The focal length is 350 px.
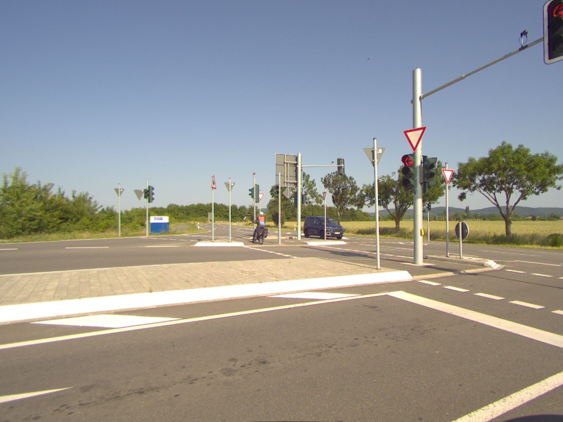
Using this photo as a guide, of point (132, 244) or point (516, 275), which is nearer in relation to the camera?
point (516, 275)

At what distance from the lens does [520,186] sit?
35163 mm

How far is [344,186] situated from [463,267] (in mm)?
50107

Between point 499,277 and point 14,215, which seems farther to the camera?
point 14,215

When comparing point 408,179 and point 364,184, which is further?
point 364,184

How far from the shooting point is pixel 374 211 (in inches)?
347

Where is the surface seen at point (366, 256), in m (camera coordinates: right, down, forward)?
(3.11, 1.59, 12.60)

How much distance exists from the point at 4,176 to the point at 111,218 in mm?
11144

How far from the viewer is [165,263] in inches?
349

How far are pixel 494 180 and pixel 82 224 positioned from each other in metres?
41.9

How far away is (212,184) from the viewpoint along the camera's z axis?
18.0 m

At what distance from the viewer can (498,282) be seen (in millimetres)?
7643

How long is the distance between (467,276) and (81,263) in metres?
10.0

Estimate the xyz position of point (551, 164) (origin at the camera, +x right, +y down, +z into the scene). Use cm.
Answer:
(2535, -420, 3191)

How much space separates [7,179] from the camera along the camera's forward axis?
91.5ft

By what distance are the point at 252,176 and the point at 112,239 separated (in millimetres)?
9014

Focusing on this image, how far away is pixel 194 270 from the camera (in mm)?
7714

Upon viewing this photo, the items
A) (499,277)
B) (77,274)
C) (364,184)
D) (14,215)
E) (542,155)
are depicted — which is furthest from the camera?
(364,184)

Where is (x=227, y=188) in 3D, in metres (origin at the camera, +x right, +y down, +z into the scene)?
(-2.87, -1.13, 18.43)

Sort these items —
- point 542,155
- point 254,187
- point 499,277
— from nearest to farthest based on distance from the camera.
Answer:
point 499,277 < point 254,187 < point 542,155

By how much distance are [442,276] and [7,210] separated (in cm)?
3179

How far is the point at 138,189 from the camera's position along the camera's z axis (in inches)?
979

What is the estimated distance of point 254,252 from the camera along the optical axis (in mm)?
13594
